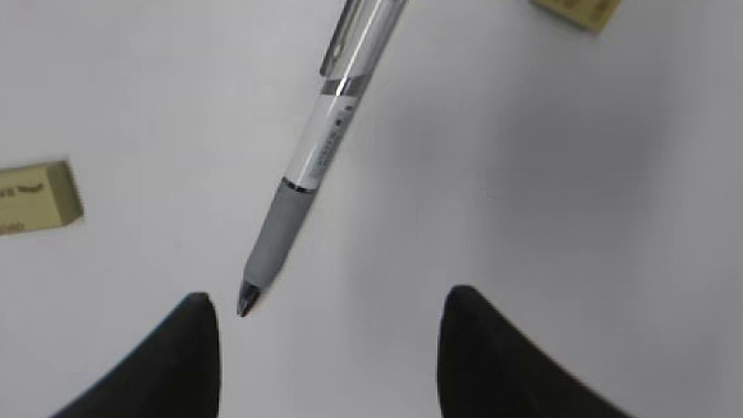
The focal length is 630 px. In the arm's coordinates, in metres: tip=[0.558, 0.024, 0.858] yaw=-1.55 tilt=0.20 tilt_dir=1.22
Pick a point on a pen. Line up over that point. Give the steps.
Pen: pixel (326, 146)
Going straight down, the gripper lands at: (377, 186)
Gap right in the image ≈ -0.017 m
Gap up in the image ≈ 0.015 m
Image right, in the arm's axes = (cos(yaw), sin(yaw)) = (cos(-1.55), sin(-1.55)) = (0.021, -1.000)
Image up, in the arm's axes = (-sin(yaw), cos(yaw)) = (1.000, 0.021)
Move = gap right × image right + gap up × image up = -0.017 × (0.021, -1.000) + 0.015 × (1.000, 0.021) = (0.015, 0.017) m
Target = tip + move = (0.558, 0.024) + (0.015, 0.017) = (0.573, 0.041) m
Distance to move = √(0.015² + 0.017²) = 0.023 m
Already lined up (within 0.02 m)? 0.023 ≥ 0.02, so no
